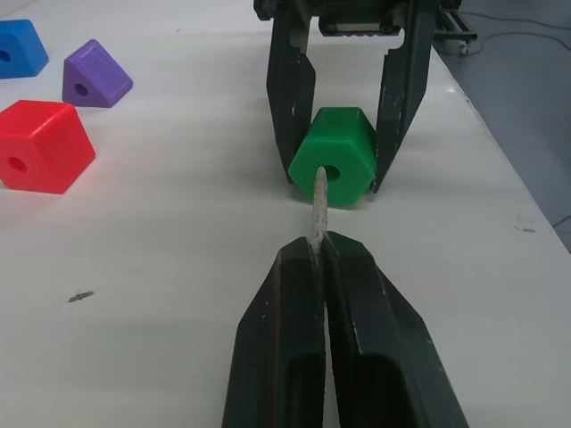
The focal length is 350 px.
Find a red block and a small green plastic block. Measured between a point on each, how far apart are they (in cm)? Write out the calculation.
Red block: pixel (46, 151), depth ≈ 14.1 cm
Small green plastic block: pixel (337, 143), depth ≈ 12.4 cm
Difference across the image ≈ 11.5 cm
Depth difference = 14.1 − 12.4 = 1.7 cm
Straight-line distance = √(difference across the image² + depth difference²) = √(11.5² + 1.7²) = 11.6 cm
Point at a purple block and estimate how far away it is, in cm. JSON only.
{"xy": [95, 82], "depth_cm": 19.6}
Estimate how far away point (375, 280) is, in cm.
7.3
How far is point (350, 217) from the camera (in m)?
0.14
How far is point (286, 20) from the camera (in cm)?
13.9
